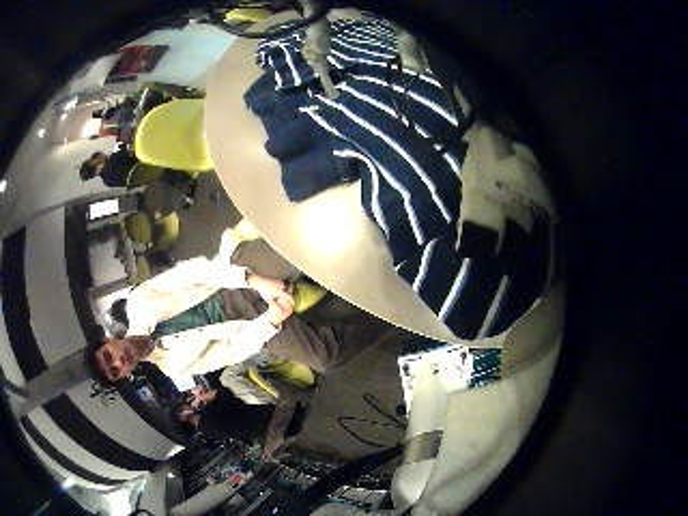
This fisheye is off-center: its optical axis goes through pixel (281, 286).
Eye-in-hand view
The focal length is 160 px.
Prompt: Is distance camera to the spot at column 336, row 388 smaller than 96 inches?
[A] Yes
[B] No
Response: A

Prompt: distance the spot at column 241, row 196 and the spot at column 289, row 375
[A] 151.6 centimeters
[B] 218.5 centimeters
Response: A

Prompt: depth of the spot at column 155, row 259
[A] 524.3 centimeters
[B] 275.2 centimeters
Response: B

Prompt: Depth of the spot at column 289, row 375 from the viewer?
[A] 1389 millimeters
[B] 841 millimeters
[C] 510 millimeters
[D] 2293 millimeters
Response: A

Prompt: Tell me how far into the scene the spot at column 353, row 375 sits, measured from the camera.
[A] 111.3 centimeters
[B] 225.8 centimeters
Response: A

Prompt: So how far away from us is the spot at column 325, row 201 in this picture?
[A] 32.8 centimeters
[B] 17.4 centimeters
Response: B

